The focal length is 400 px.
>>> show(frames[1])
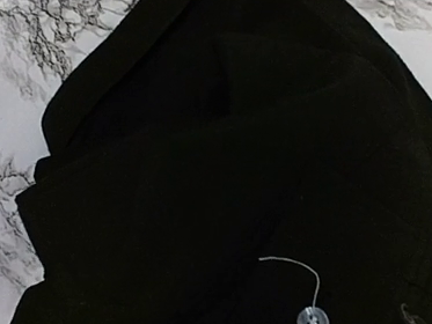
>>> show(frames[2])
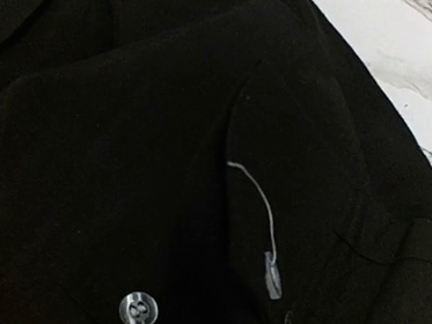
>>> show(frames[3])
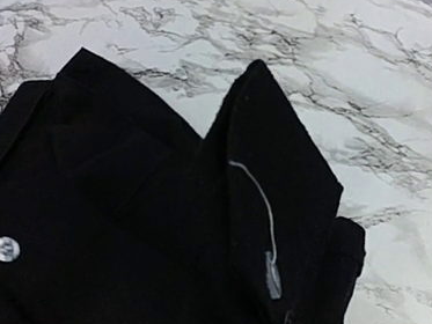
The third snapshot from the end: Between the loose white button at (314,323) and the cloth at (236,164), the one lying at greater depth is the cloth.
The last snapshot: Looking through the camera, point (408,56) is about 14 inches away.
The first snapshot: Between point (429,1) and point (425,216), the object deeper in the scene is point (429,1).
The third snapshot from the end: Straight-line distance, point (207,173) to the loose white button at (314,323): 3 inches.
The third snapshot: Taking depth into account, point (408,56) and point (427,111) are 3 inches apart.
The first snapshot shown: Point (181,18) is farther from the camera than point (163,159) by 4 inches.
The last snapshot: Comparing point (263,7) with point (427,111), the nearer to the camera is point (427,111).
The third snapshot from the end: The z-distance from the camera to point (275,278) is 5 inches.
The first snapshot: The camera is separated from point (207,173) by 6 inches.
